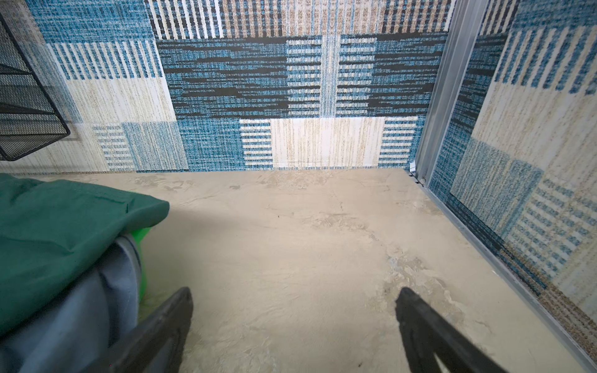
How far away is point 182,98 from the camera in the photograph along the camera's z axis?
0.45 m

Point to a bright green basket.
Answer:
[144,283]

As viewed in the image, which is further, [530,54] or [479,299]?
[530,54]

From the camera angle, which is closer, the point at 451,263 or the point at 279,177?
the point at 451,263

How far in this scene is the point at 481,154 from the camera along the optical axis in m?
0.36

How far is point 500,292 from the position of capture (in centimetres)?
23.6

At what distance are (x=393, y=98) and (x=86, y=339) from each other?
52.3 centimetres

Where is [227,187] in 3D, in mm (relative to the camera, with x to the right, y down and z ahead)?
(-139, 6, 430)

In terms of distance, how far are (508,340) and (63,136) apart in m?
0.78

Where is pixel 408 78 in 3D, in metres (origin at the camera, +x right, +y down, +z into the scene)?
(0.230, -0.201, 0.426)

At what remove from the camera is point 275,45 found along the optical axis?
1.328 feet

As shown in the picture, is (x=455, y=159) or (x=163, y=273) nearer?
(x=163, y=273)

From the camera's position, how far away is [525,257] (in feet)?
0.95

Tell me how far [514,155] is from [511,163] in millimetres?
11

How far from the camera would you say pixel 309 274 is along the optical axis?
0.26m

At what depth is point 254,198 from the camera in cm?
39.4

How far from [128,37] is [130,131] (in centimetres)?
18.0

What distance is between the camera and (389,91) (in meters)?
0.44
